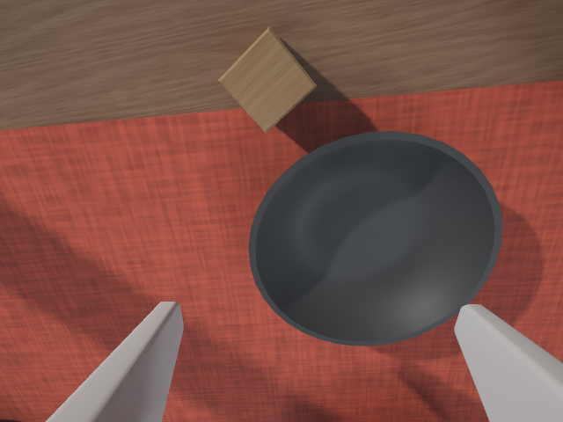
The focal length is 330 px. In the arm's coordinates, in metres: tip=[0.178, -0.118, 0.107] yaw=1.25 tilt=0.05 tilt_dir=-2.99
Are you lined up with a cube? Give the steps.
Cube: at (267, 81)
Where the gripper would land: (310, 233)
Error right in the image ~ -0.019 m
Error up in the image ~ 0.073 m
Image right, in the arm's axes = (cos(yaw), sin(yaw)) = (cos(1.25), sin(1.25)) = (0.315, 0.949)
Image up, in the arm's axes = (-sin(yaw), cos(yaw)) = (-0.949, 0.315)
Move = error right * image right + error up * image up = -0.019 * (0.315, 0.949) + 0.073 * (-0.949, 0.315) = (-0.075, 0.005) m
New position = tip + move = (0.178, -0.118) + (-0.075, 0.005) = (0.103, -0.113) m
Distance to move = sqrt((-0.075)**2 + 0.005**2) = 0.075 m
Lined up (within 0.02 m)? 0.075 >= 0.02, so no
